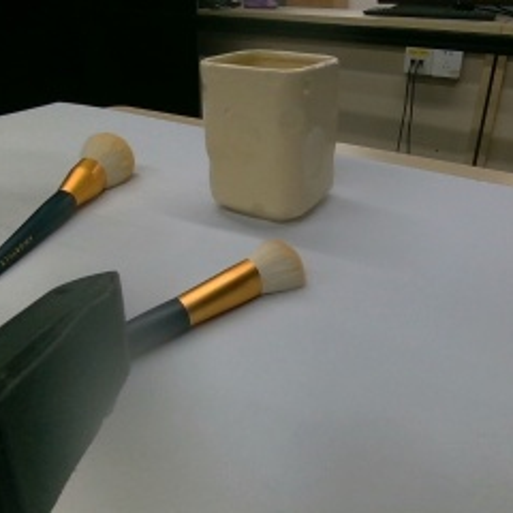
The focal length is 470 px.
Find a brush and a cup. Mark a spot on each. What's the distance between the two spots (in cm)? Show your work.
Brush: pixel (101, 172), depth ≈ 37.8 cm
Cup: pixel (270, 88), depth ≈ 29.3 cm
Difference in the image plane ≈ 15.0 cm
Depth difference = 37.8 − 29.3 = 8.5 cm
Straight-line distance = √(difference in the image plane² + depth difference²) = √(15.0² + 8.5²) = 17.2 cm
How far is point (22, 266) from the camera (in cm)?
28.9
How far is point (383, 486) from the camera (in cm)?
16.7
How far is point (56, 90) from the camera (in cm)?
125.9
